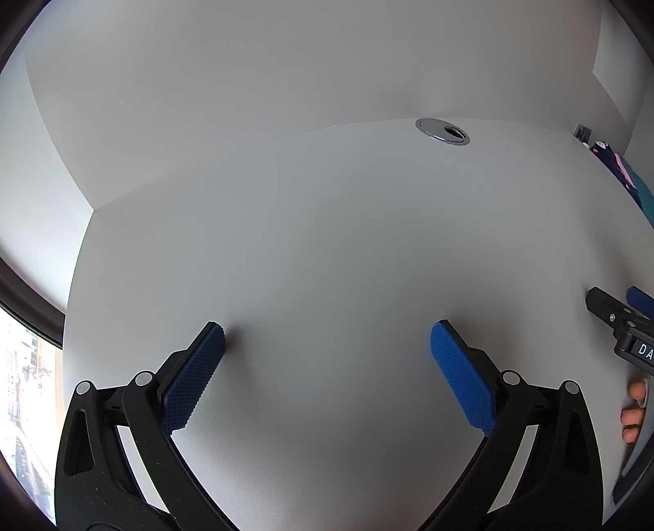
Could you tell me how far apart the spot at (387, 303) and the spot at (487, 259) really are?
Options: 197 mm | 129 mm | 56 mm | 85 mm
85 mm
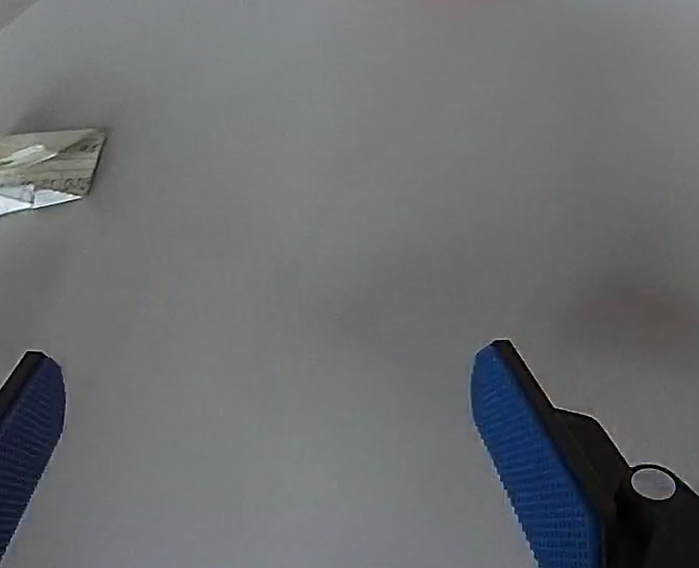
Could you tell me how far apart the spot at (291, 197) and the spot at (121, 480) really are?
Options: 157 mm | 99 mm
99 mm
